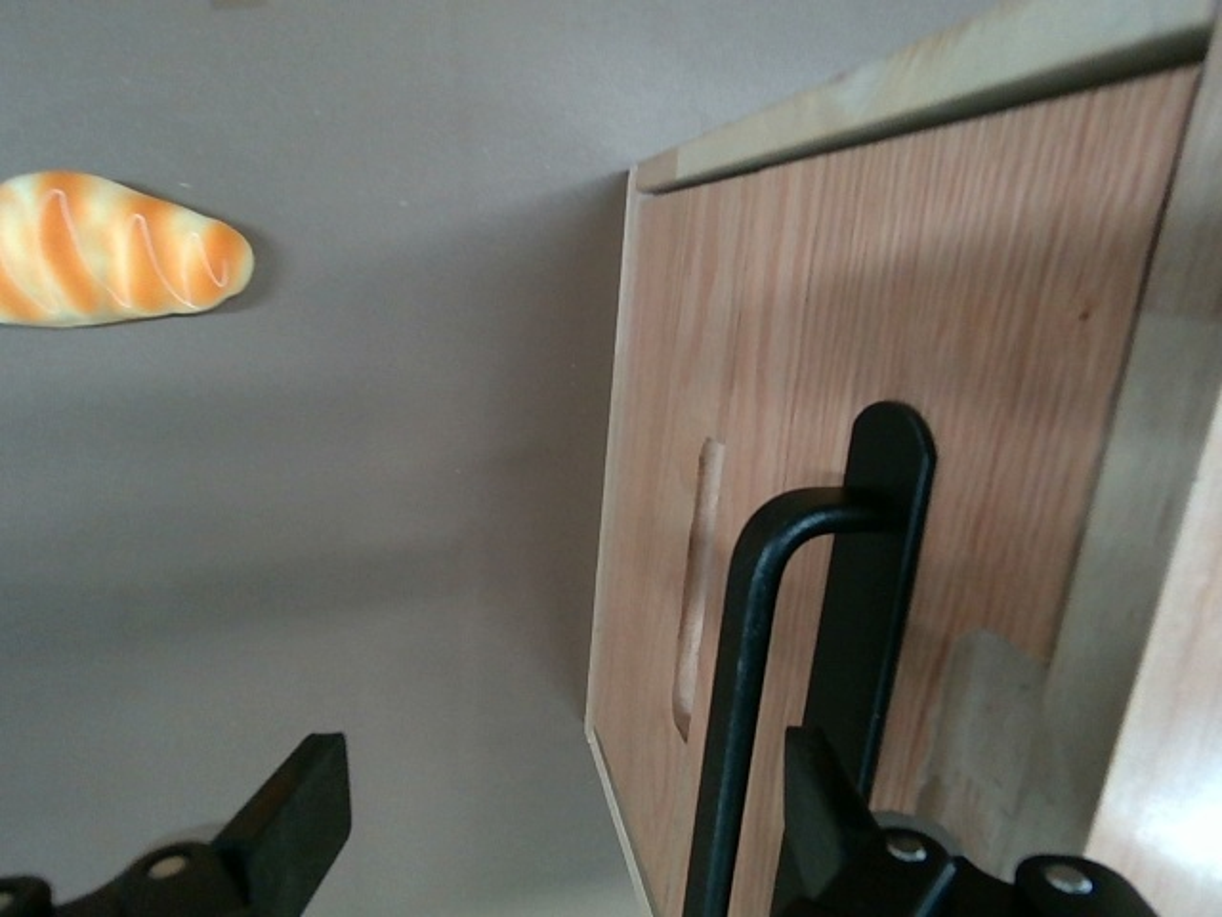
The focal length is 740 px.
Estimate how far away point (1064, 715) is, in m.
0.12
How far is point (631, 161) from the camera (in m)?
0.38
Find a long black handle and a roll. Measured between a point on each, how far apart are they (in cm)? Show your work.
Long black handle: pixel (737, 688), depth ≈ 17.9 cm
Roll: pixel (115, 249), depth ≈ 31.0 cm
Gap in the image plane ≈ 28.1 cm
Depth gap = 31.0 - 17.9 = 13.1 cm
Straight-line distance = √(gap in the image plane² + depth gap²) = √(28.1² + 13.1²) = 31.0 cm
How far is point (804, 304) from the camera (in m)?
0.20
